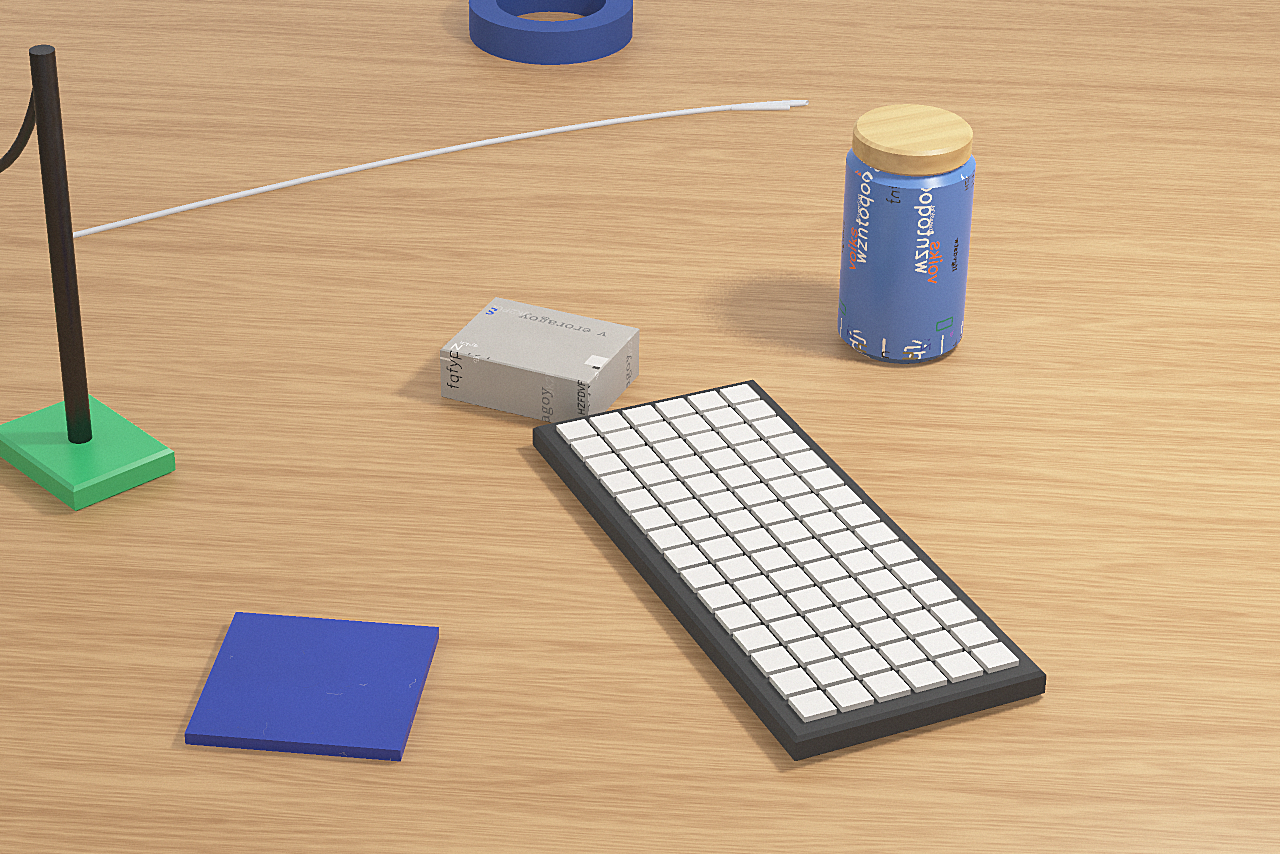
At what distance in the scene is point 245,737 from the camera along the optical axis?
1.299 m

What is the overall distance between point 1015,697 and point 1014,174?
57.3 centimetres

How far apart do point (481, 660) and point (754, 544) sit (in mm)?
152

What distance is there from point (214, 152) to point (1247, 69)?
700 millimetres

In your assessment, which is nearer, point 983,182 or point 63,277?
point 63,277

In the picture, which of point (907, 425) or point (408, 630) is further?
point (907, 425)

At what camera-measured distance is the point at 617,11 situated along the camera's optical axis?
1.992 meters

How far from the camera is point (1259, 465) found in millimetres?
1526

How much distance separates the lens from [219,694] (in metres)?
1.328

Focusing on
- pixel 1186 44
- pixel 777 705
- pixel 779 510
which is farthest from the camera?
pixel 1186 44

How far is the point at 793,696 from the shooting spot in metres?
1.317

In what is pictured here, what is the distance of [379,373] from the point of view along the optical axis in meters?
1.600

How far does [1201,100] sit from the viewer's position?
6.343 feet

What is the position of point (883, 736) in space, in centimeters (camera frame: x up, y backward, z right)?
(-14.0, -131.2, 11.0)

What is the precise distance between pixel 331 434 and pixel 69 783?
12.47 inches

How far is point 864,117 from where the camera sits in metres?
1.586

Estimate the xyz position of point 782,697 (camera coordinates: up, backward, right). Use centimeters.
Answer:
(-12.3, -131.7, 6.5)
